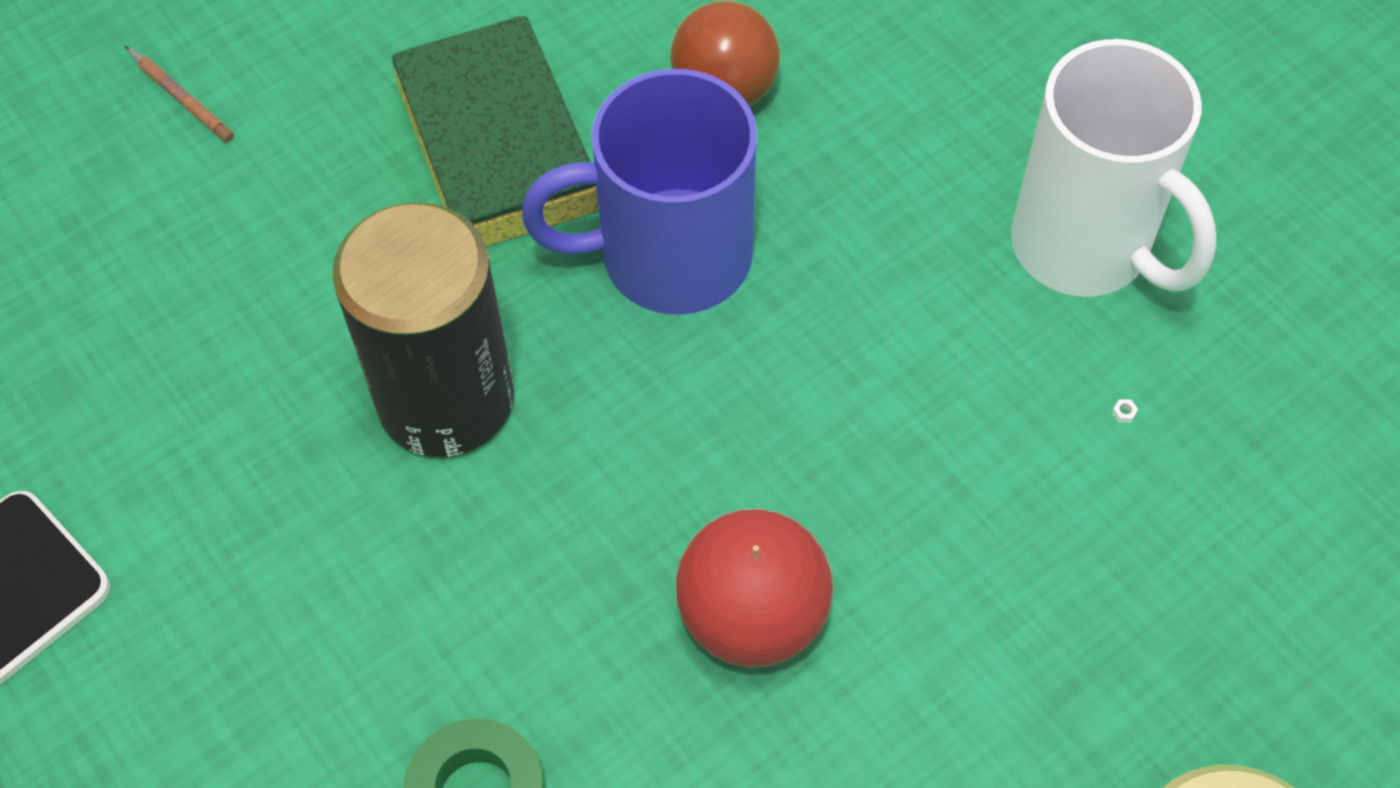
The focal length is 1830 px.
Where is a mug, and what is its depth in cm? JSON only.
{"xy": [665, 157], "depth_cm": 90.7}
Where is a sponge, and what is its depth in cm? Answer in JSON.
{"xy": [492, 125], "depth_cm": 92.2}
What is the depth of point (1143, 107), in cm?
86.7
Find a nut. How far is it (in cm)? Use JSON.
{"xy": [1128, 406], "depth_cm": 87.0}
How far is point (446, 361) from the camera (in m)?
0.79
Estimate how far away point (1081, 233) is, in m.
0.86
